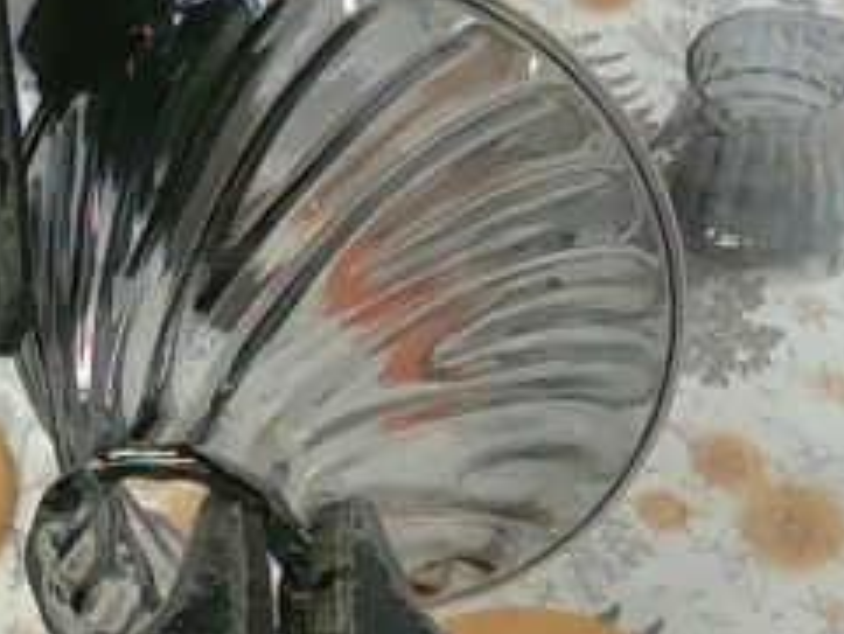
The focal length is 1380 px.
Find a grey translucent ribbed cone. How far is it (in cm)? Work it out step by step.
Location: (358, 239)
Edges: (28, 144), (669, 368)
Span in the image = sqrt((669 - 28)**2 + (368 - 144)**2) = 679 px
Real span ~ 9.9 cm
Depth = focal length * real span / span in the image = 1380 * 9.9 / 679 = 20.1 cm
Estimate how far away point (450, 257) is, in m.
0.193
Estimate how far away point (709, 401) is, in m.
0.634
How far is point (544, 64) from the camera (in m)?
0.195
